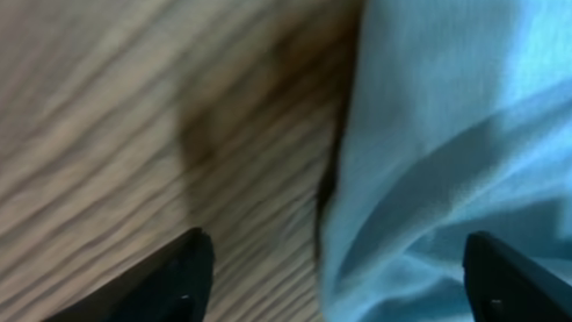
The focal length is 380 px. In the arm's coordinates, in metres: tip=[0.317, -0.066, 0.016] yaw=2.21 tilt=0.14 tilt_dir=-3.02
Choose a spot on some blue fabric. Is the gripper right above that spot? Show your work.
Blue fabric: pixel (530, 129)
Spot straight below the gripper: (332, 203)
Offset right in the image ~ 0.057 m
Offset up in the image ~ 0.023 m
Image right, in the arm's axes = (cos(yaw), sin(yaw)) = (cos(2.21), sin(2.21)) = (-0.597, 0.803)
Image up, in the arm's axes = (-sin(yaw), cos(yaw)) = (-0.803, -0.597)
Move = offset right * image right + offset up * image up = 0.057 * (-0.597, 0.803) + 0.023 * (-0.803, -0.597) = (-0.052, 0.032) m
Goal = tip + move = (0.317, -0.066) + (-0.052, 0.032) = (0.265, -0.034) m
Length of the move = sqrt((-0.052)**2 + 0.032**2) = 0.061 m
Lined up (within 0.02 m)? 0.061 >= 0.02, so no
